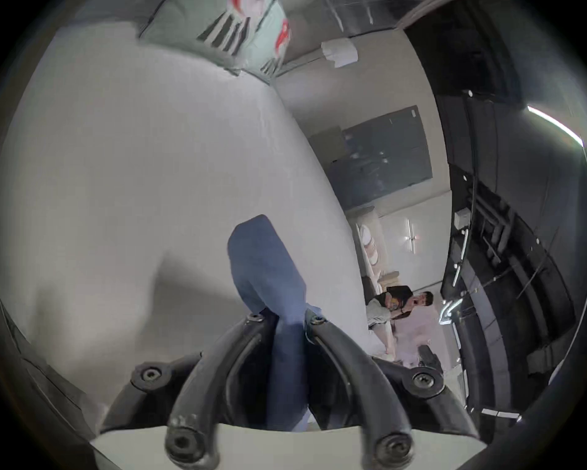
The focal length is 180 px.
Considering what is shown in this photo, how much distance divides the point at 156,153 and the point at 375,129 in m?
3.05

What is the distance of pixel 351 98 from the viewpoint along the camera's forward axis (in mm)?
2025

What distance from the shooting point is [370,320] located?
163.1cm

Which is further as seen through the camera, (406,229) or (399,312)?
(406,229)

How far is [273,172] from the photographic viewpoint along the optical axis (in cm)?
42.9

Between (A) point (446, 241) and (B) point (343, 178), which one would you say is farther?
(A) point (446, 241)

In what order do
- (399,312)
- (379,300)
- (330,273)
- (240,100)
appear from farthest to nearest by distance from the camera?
(379,300) → (399,312) → (330,273) → (240,100)

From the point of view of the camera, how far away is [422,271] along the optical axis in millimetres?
4264

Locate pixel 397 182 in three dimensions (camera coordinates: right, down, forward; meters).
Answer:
(1.936, -0.981, 2.802)

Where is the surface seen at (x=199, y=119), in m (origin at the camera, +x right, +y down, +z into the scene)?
(-0.158, -0.195, 0.225)

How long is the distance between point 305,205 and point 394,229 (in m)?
3.64

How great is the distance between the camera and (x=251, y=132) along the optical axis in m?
0.39

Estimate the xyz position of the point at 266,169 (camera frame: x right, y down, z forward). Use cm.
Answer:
(-6.5, -15.7, 39.8)

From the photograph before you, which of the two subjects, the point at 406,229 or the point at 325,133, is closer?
the point at 325,133

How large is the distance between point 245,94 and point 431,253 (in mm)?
5181

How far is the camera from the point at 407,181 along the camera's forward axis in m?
2.75

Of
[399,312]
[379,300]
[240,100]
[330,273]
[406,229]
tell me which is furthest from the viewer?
[406,229]

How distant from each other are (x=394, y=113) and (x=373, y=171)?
3.587 feet

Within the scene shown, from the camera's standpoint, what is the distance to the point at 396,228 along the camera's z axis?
11.257 ft

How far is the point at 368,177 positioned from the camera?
284.3 cm

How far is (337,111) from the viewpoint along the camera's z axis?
7.202 ft

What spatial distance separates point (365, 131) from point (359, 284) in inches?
96.31

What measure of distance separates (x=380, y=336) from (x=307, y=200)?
97.41 inches
